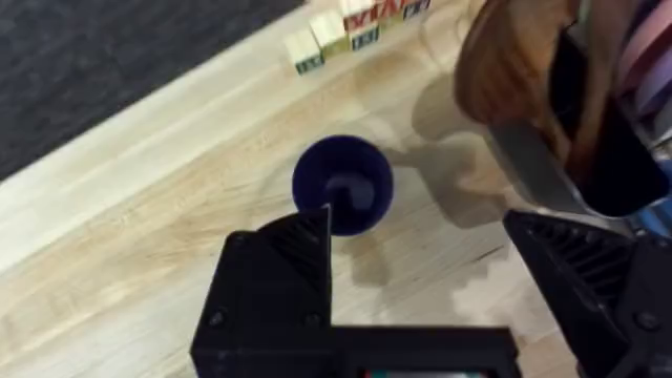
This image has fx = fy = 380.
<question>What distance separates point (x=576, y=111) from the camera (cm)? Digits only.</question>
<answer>26.1</answer>
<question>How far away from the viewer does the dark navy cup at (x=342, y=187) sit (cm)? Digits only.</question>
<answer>35.4</answer>
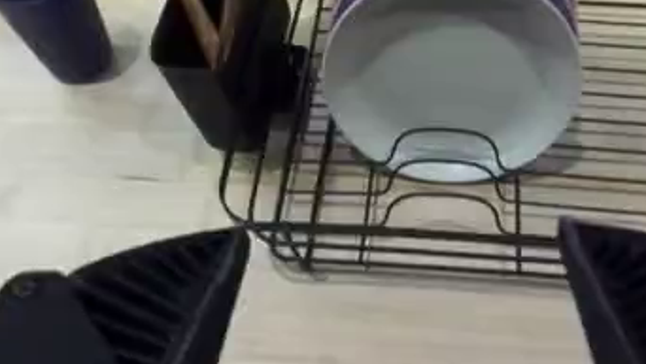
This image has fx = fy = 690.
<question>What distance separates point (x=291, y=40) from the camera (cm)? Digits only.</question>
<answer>56.2</answer>
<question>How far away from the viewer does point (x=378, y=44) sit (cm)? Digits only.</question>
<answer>46.6</answer>
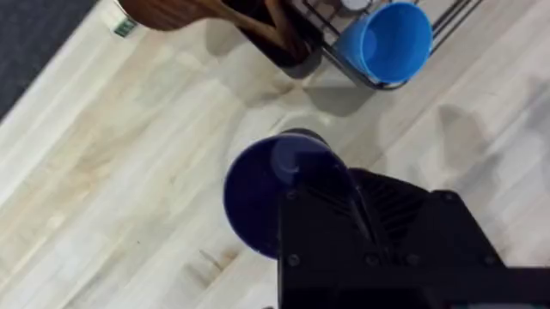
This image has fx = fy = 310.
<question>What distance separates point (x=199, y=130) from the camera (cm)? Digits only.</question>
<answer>45.6</answer>
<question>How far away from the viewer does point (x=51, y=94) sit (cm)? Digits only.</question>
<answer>47.9</answer>
